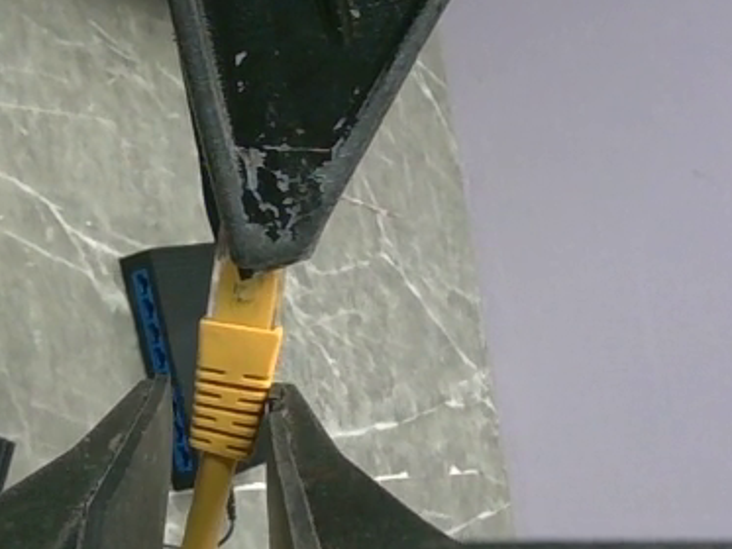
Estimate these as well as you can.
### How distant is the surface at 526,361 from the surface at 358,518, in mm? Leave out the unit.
749

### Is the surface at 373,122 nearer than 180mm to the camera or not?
yes

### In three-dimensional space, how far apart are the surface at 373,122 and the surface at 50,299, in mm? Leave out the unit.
359

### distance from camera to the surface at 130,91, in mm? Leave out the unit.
531

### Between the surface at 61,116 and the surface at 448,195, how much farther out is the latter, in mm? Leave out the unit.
365

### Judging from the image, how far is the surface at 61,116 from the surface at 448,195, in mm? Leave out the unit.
446

